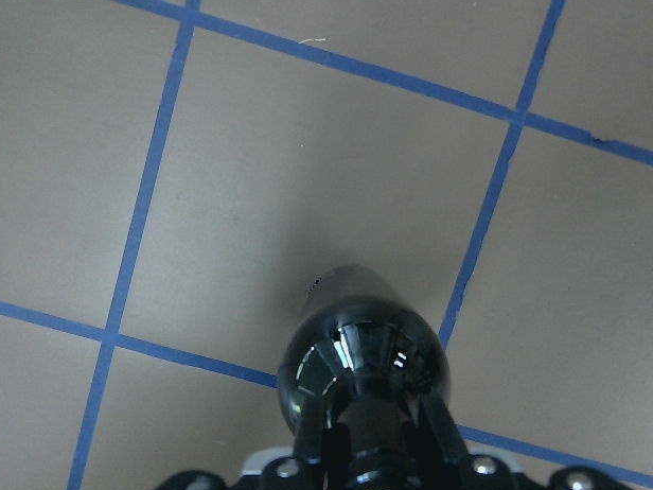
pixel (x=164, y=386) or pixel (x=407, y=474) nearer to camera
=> Depth-wise, of pixel (x=164, y=386) and pixel (x=407, y=474), the nearer is pixel (x=407, y=474).
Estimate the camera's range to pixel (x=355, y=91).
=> Pixel (x=355, y=91) appears at a camera distance of 13.7 inches.
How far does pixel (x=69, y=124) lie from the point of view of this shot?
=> From the look of it, pixel (x=69, y=124) is 13.8 inches from the camera.
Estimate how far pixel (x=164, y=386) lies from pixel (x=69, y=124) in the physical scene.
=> The vector from pixel (x=69, y=124) to pixel (x=164, y=386) has a length of 8.0 inches.
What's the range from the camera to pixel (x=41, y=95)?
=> From the viewpoint of this photo, pixel (x=41, y=95) is 13.7 inches away.
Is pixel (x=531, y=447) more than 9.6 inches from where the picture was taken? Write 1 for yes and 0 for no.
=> 1
